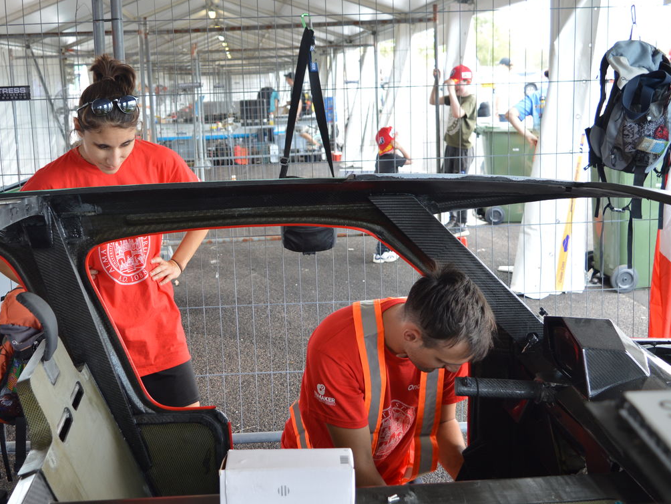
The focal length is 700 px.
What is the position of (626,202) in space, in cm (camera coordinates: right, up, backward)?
(226, 40, -568)

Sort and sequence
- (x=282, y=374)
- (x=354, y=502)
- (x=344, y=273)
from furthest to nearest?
(x=344, y=273) > (x=282, y=374) > (x=354, y=502)

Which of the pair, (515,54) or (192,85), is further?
(515,54)

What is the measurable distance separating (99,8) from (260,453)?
10.3 ft

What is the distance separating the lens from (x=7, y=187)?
2.20m

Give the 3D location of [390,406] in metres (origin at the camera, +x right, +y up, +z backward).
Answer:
(0.17, -0.50, -2.30)

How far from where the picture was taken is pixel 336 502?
1.23m

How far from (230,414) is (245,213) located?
8.29 ft

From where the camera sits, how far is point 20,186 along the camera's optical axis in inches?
91.0

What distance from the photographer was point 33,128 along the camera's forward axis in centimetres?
596

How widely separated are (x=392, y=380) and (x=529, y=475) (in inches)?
19.9

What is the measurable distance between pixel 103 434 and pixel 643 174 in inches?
134

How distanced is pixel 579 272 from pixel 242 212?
186 inches

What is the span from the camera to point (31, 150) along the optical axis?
7661mm

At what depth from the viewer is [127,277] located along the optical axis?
96.3 inches

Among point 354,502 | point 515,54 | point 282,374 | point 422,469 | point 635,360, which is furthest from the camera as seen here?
point 515,54

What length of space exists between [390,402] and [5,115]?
7.26 metres

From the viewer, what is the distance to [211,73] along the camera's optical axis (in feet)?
28.0

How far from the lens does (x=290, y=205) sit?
6.40 feet

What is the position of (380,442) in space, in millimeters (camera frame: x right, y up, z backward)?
(144, -619, -2333)

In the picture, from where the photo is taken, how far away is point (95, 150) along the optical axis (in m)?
2.50

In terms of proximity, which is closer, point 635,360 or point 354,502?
point 354,502

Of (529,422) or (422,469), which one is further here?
(422,469)
